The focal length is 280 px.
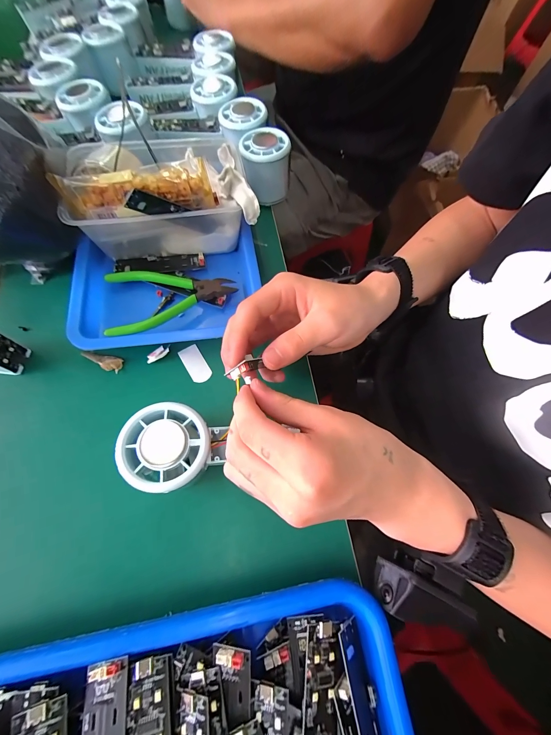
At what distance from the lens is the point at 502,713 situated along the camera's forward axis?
458mm

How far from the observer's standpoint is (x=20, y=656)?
16.1 cm

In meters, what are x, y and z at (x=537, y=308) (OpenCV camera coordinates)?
(0.204, -0.046, 0.218)

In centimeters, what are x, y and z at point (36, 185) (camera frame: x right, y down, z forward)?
(-18.8, -14.3, 22.1)

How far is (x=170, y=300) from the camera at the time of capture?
28.9cm

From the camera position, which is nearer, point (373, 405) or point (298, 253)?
point (373, 405)

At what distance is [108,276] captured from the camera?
27.6 centimetres

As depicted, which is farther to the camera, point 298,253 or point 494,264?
point 298,253

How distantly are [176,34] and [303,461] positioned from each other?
0.754m

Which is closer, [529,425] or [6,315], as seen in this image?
[529,425]

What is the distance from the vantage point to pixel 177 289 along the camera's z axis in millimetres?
287

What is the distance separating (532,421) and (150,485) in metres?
0.290

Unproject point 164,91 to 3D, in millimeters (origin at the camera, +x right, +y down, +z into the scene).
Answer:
(-149, -369, 375)

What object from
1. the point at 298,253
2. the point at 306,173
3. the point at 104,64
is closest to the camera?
the point at 104,64

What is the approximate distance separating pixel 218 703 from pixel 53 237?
0.368 m

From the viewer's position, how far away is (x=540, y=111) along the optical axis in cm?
19.2

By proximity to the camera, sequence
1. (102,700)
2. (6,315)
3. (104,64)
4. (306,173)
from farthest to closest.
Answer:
(306,173), (104,64), (6,315), (102,700)

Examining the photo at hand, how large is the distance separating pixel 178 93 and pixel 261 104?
0.465 feet

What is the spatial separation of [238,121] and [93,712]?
0.498 meters

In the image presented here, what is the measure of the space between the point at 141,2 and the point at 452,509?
2.509 feet

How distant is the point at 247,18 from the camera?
0.394 metres

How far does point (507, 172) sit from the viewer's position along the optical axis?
0.738 ft

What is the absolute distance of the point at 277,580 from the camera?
0.203 m
